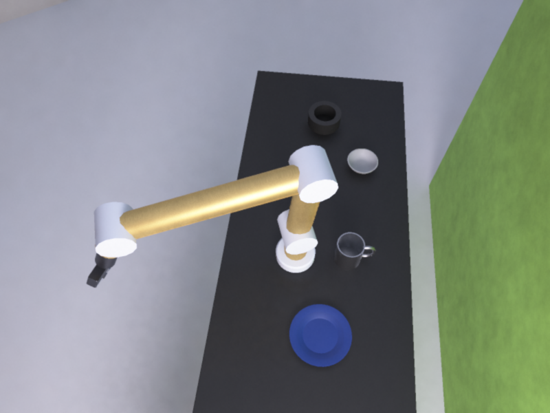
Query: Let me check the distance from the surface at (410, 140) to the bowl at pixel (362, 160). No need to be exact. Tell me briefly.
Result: They're about 1.0 m apart.
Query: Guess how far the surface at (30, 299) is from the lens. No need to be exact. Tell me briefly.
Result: I'd say 2.0 m.
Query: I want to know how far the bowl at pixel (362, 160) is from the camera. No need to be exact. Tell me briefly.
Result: The camera is 1.5 m from the bowl at pixel (362, 160).
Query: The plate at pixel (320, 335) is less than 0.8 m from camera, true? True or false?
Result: False
